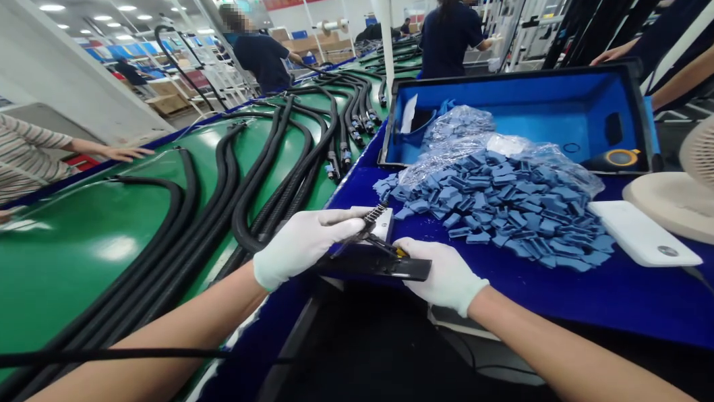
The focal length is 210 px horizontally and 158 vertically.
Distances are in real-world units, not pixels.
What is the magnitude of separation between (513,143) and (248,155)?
103.7cm

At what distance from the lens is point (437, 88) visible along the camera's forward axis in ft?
2.226

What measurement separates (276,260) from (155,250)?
53.7 centimetres

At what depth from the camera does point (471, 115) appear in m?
0.564

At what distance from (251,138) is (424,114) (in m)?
0.984

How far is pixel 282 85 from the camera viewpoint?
86.06 inches

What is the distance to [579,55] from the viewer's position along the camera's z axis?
3.895 feet

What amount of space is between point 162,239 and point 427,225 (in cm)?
69.2

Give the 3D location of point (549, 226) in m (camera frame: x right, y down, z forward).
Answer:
(0.320, 0.056, 0.326)

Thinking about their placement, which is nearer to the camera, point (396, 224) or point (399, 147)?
point (396, 224)

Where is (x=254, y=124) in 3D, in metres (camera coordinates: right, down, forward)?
(-0.679, -0.682, 1.468)

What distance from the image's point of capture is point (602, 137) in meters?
0.547

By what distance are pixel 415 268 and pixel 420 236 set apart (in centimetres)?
18.7

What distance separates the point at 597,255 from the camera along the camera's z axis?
301mm

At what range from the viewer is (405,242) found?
314 mm

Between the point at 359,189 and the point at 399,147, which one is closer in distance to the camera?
the point at 359,189

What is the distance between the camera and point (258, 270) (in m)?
0.257

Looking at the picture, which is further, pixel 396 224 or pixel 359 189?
pixel 359 189

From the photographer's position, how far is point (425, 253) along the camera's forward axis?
0.921 ft

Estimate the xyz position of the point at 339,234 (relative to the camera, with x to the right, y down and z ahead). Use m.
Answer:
(-0.021, 0.056, 0.280)

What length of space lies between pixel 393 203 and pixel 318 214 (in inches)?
9.47
